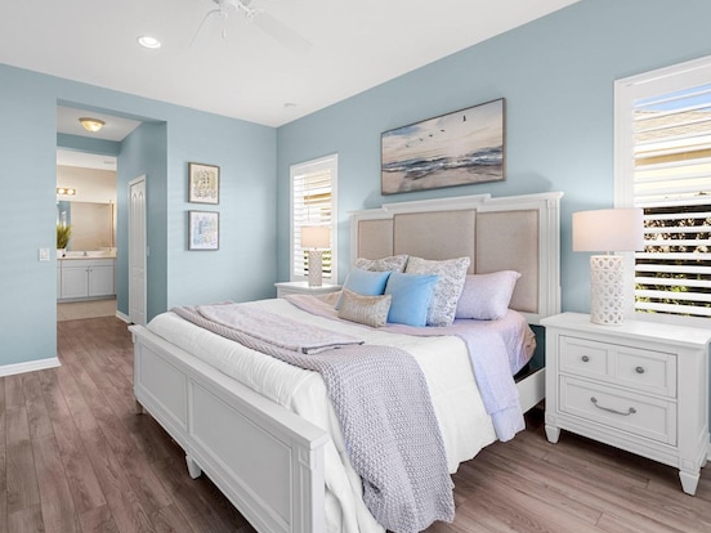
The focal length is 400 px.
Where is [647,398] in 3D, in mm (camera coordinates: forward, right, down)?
(2178, 1477, 666)

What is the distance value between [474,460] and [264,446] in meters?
1.37

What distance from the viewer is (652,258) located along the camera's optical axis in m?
2.55

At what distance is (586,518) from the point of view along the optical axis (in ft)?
6.21

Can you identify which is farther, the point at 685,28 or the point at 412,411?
the point at 685,28

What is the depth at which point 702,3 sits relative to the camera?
2294 mm

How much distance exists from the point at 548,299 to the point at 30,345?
14.9 feet

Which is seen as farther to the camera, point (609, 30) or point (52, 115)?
point (52, 115)

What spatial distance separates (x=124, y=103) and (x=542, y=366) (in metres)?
4.65

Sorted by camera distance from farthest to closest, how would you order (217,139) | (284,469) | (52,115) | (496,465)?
(217,139)
(52,115)
(496,465)
(284,469)

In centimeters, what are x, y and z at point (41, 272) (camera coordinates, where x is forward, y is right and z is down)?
(376, -305, 5)

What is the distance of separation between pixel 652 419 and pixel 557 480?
572 millimetres

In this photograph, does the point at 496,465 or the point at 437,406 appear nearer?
the point at 437,406

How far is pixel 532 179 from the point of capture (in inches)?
119

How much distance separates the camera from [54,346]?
3.88m

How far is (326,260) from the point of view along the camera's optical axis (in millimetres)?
4754

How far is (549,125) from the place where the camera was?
2.93 meters

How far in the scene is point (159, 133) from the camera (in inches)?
184

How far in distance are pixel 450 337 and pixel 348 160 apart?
279 centimetres

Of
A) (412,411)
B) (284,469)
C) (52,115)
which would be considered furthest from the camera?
(52,115)

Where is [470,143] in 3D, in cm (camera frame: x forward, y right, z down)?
(334, 94, -101)

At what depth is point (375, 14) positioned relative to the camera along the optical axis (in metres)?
2.76

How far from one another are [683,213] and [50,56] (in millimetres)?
4796
